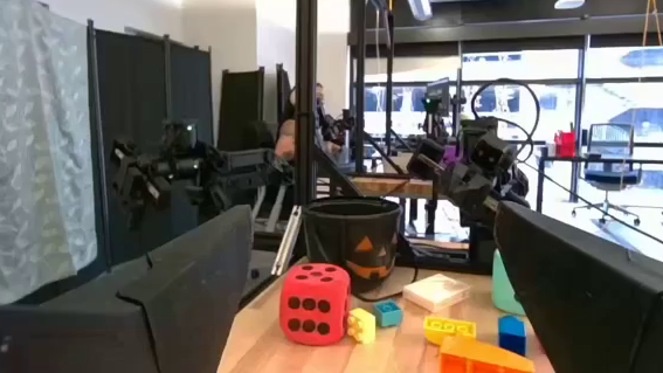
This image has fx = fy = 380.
> If the photo is flipped horizontally, on which side of the orange block at x=469, y=356 would the red block at x=316, y=291 appear: left or right?
right
> Scanning the image column by column from right to left, which do you reach first, the orange block at x=469, y=356 or the red block at x=316, y=291?
the orange block
